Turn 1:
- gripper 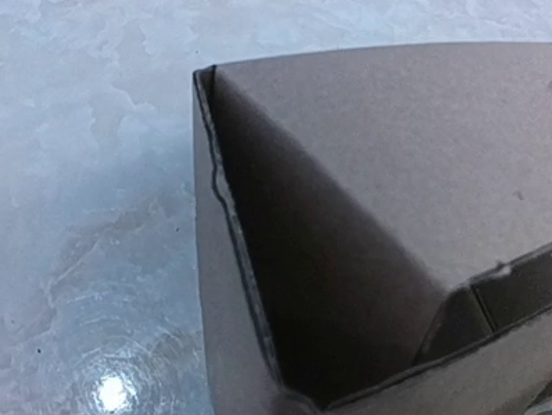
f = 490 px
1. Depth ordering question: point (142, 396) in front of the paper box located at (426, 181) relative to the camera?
no
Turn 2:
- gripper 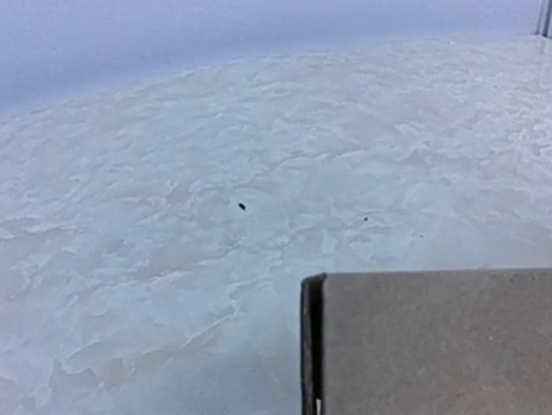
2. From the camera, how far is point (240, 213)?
261 millimeters
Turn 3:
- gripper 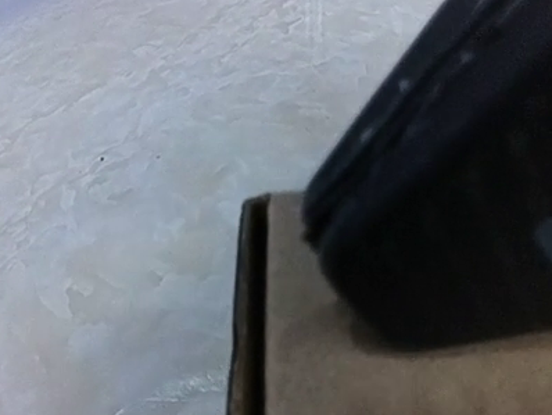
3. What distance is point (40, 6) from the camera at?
429 millimeters
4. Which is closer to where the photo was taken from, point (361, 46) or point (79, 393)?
point (79, 393)
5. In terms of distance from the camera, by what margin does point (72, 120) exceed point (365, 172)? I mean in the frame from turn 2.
90 millimeters
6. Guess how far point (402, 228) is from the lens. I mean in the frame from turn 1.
56 millimeters
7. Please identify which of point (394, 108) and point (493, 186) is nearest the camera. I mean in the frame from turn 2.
point (493, 186)
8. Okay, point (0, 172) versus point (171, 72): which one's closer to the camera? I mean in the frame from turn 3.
point (0, 172)
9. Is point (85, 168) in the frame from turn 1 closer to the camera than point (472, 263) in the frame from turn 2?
yes
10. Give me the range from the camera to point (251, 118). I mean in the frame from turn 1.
80 millimeters
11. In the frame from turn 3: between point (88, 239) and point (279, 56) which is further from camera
point (279, 56)
